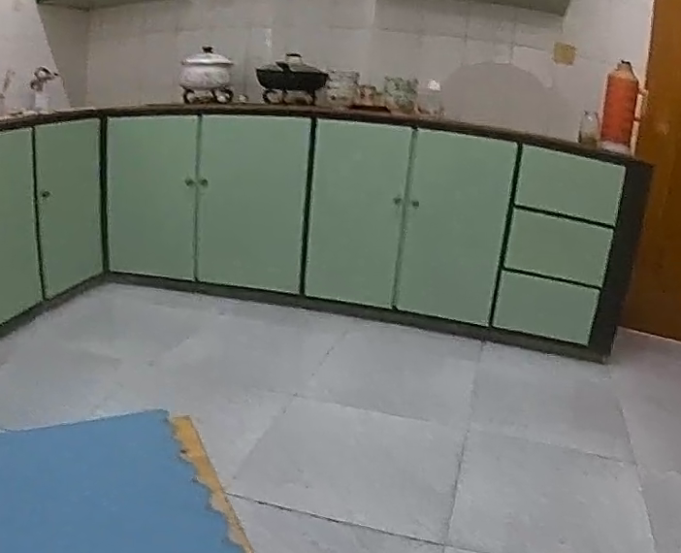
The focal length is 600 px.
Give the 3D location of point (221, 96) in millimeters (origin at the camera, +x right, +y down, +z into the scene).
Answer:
(-515, -809, 2520)

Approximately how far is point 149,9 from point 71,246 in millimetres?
1370

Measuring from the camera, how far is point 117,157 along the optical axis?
2424 millimetres

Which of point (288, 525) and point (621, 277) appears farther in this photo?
point (621, 277)

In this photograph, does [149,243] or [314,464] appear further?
[149,243]

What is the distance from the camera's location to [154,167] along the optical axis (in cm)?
238.9

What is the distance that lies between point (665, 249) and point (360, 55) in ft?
5.333

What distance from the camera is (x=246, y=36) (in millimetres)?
2715

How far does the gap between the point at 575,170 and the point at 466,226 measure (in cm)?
44.6

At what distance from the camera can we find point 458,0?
243.2 cm

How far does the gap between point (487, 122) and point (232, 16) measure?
131.0 cm

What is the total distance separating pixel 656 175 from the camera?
2.385 meters

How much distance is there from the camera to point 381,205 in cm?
218.3

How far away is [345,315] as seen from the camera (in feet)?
7.698

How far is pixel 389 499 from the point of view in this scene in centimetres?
125.8

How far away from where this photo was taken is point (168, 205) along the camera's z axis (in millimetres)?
2417

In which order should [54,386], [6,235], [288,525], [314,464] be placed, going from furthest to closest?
[6,235] → [54,386] → [314,464] → [288,525]

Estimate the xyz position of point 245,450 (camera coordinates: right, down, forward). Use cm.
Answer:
(-23.6, 42.2, 140.9)

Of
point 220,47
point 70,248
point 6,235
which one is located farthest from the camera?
point 220,47

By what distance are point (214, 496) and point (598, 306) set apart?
6.244ft

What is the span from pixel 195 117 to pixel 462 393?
1.470 meters

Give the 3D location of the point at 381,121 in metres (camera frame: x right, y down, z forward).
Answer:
(0.142, -0.564, 2.107)
